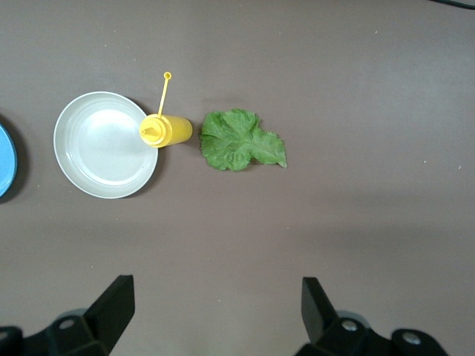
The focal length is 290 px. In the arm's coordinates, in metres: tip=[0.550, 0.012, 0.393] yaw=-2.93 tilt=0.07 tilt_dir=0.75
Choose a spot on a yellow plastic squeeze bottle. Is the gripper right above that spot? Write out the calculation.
Yellow plastic squeeze bottle: pixel (160, 130)
Spot straight below the gripper: (243, 179)
Gap right in the picture: about -0.106 m
Gap up in the picture: about 0.092 m
Picture right, in the arm's axes = (cos(yaw), sin(yaw)) = (cos(-2.93), sin(-2.93)) = (-0.978, -0.210)
Picture up, in the arm's axes = (-sin(yaw), cos(yaw)) = (0.210, -0.978)
Move = gap right * picture right + gap up * picture up = -0.106 * (-0.978, -0.210) + 0.092 * (0.210, -0.978) = (0.123, -0.068) m
Goal = tip + move = (0.550, 0.012) + (0.123, -0.068) = (0.673, -0.056) m
Length of the move = sqrt(0.123^2 + (-0.068)^2) = 0.141 m
Lined up (within 0.02 m)? 0.141 >= 0.02, so no
